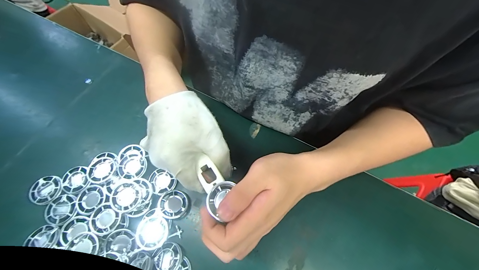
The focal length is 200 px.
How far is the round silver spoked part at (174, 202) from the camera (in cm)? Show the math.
Edge pixels: (157, 204), (190, 204)
Physical size ≈ 4.5 cm
Size in the image = 190 − 157 = 33 px
Distance from the camera = focal length × physical size / size in the image = 200 × 4.5 / 33 = 27.3 cm
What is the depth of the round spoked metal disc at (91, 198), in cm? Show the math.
Edge pixels: (77, 211), (102, 187)
Physical size ≈ 4.7 cm
Size in the image = √((102 − 77)² + (211 − 187)²) = 35 px
Distance from the camera = focal length × physical size / size in the image = 200 × 4.7 / 35 = 26.9 cm
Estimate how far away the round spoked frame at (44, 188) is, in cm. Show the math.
Edge pixels: (30, 201), (60, 177)
Physical size ≈ 5.4 cm
Size in the image = √((60 − 30)² + (201 − 177)²) = 38 px
Distance from the camera = focal length × physical size / size in the image = 200 × 5.4 / 38 = 28.4 cm
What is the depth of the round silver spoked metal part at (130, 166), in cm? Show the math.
Edge pixels: (118, 167), (147, 167)
Physical size ≈ 4.1 cm
Size in the image = 147 − 118 = 29 px
Distance from the camera = focal length × physical size / size in the image = 200 × 4.1 / 29 = 28.3 cm
